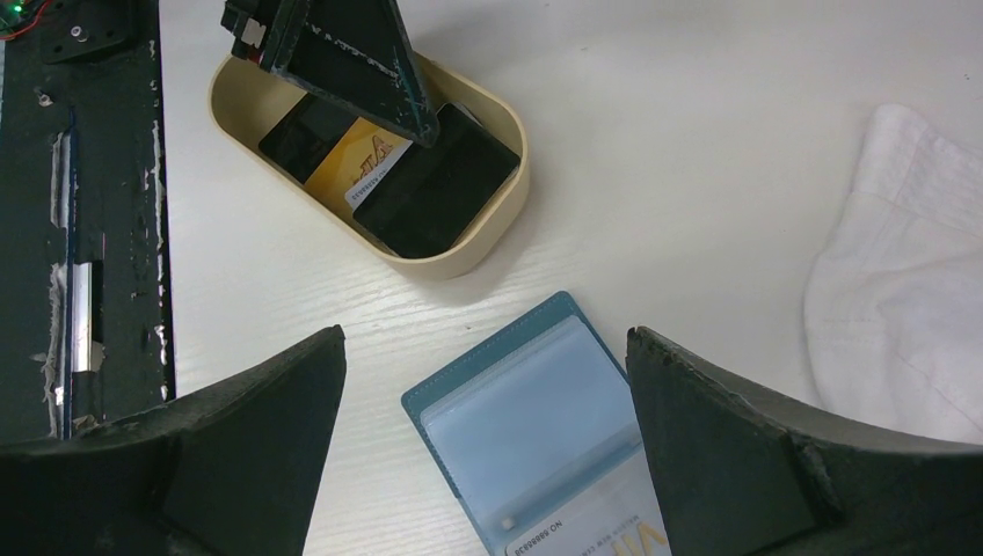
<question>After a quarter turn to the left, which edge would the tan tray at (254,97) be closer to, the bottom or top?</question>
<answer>bottom</answer>
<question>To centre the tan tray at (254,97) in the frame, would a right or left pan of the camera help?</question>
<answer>left</answer>
